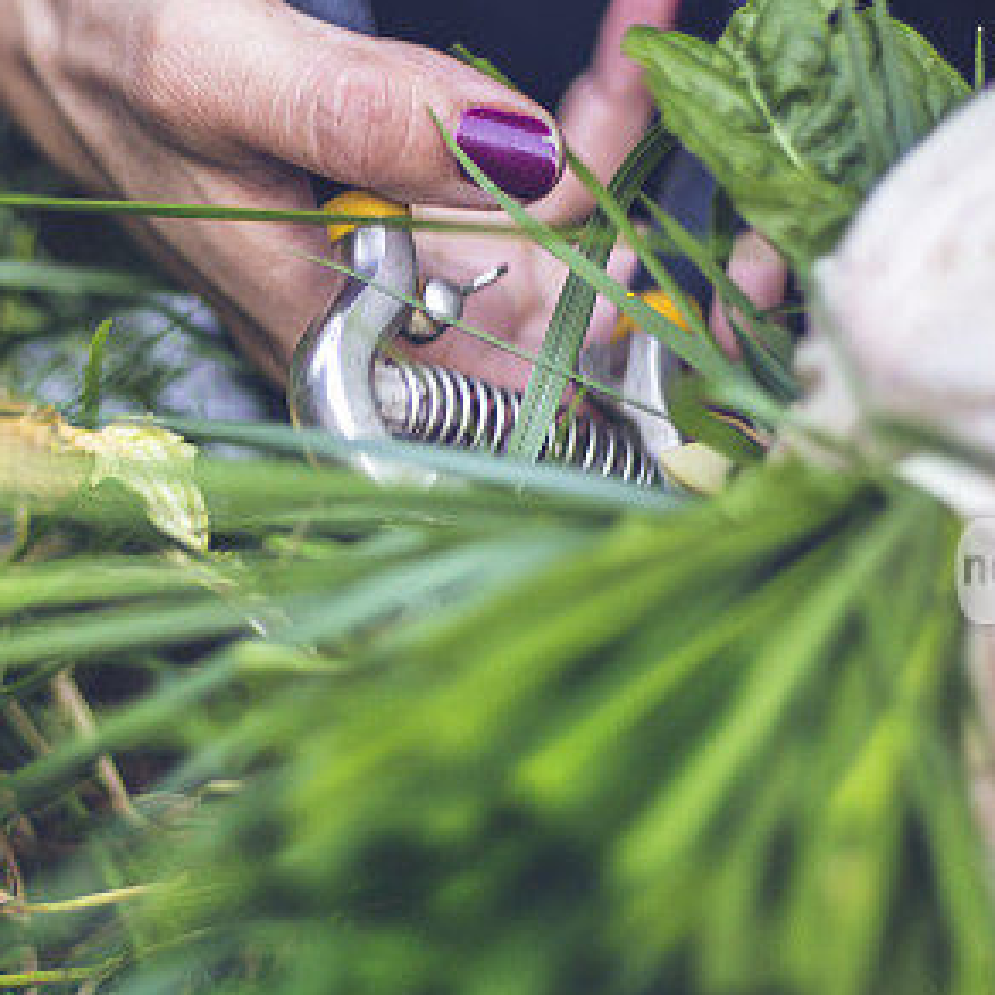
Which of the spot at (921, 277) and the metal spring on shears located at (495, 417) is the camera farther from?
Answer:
The metal spring on shears located at (495, 417) sits farther back.
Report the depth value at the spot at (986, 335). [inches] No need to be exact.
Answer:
Maybe 9 in.
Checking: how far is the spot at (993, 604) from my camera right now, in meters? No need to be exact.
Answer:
It's 0.23 m away.
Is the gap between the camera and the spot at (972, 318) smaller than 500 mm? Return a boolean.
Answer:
True
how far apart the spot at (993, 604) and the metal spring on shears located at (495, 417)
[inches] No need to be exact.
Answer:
Looks like 4 in.
